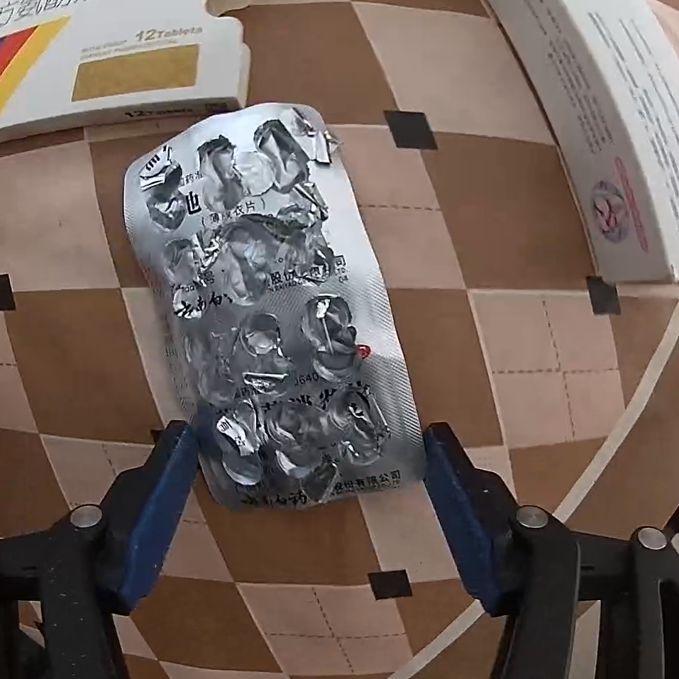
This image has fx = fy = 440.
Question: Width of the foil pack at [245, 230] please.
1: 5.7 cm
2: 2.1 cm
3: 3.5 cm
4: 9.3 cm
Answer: 1: 5.7 cm

